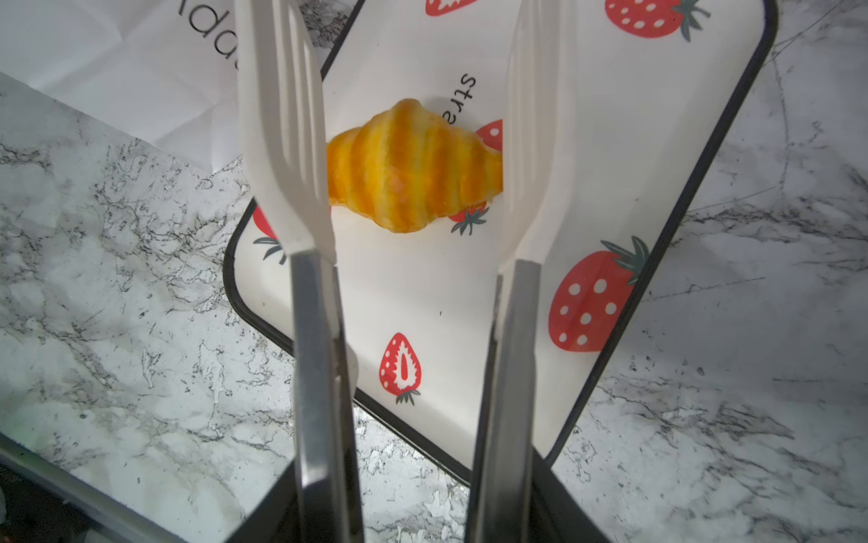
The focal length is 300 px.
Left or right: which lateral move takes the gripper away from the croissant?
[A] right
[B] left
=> A
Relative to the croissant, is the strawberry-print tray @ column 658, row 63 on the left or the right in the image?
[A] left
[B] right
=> B
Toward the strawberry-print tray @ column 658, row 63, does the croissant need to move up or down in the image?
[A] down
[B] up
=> B
